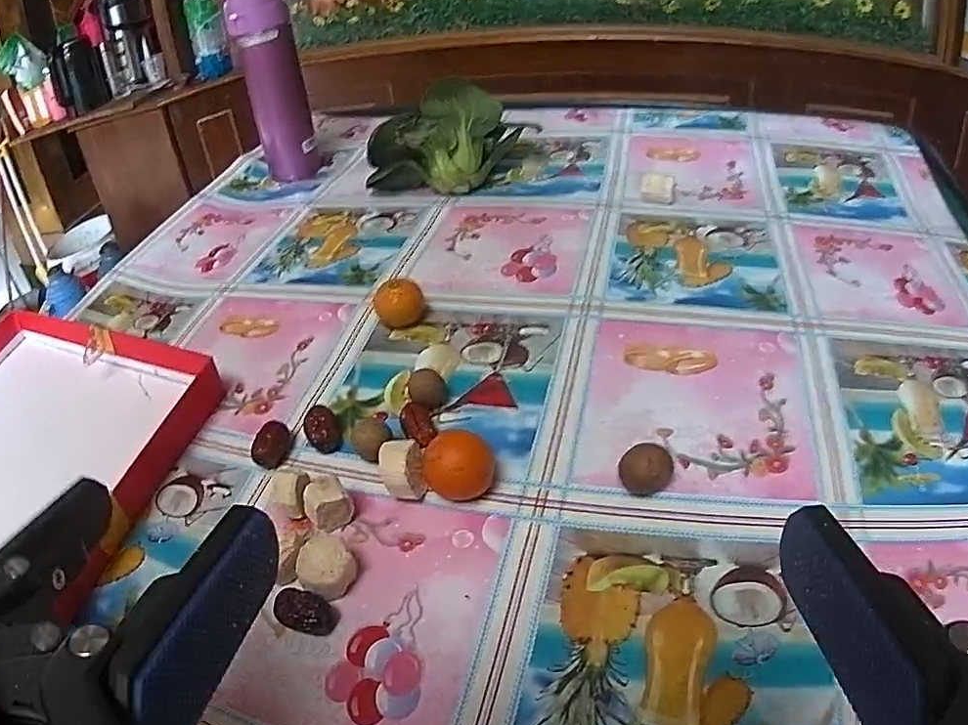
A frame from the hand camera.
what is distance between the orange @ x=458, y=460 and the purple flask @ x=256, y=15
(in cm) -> ~50.6 centimeters
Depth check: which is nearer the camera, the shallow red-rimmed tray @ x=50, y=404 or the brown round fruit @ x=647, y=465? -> The brown round fruit
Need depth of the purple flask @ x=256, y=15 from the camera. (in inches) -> ~19.6 inches
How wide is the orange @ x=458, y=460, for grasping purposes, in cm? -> ~3.3 centimeters
